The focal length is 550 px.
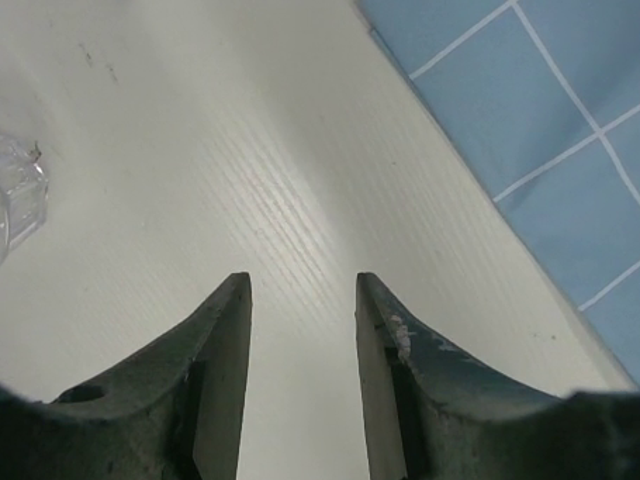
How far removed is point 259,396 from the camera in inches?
13.65

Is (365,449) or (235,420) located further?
(365,449)

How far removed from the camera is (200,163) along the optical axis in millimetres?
298

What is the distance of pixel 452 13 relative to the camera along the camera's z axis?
271 millimetres

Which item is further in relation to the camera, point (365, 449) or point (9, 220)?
point (365, 449)

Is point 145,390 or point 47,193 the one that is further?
point 47,193

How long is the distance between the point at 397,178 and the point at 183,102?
12.2 cm

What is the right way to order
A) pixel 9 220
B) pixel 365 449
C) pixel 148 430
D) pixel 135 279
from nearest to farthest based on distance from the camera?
pixel 148 430 < pixel 9 220 < pixel 135 279 < pixel 365 449

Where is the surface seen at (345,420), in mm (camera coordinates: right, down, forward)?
(16, 113, 353)

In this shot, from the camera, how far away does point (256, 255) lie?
1.035 ft

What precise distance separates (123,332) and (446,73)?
23.8cm

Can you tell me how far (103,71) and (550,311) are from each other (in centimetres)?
28.6

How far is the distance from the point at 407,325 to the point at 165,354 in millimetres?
44

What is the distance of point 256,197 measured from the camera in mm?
304

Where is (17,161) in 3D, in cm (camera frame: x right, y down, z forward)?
(-15.9, -4.1, 28.1)

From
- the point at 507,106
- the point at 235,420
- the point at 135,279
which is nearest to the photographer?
the point at 235,420

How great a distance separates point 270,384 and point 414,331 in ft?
0.845

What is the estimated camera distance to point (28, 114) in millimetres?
288

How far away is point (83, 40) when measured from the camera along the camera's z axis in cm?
27.5

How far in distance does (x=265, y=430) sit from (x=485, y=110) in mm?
235

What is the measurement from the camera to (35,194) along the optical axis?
0.947ft

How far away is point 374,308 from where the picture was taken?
114 millimetres

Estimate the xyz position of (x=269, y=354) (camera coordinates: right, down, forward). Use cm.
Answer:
(-3.1, 6.9, 33.7)
